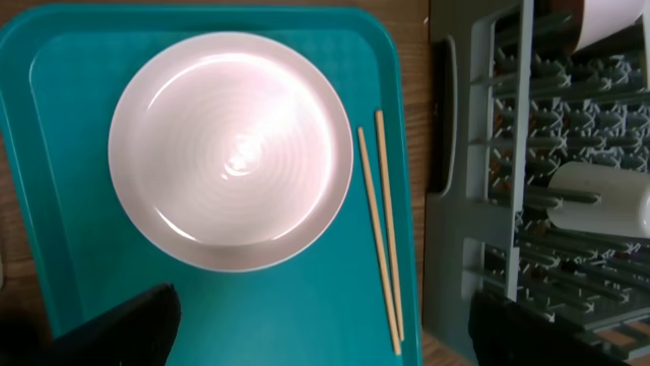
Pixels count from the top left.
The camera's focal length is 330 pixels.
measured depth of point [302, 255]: 11.9 inches
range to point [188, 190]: 10.2 inches
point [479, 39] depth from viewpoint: 10.8 inches
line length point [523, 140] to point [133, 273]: 12.6 inches
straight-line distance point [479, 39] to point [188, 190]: 10.6 inches
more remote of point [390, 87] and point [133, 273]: point [390, 87]
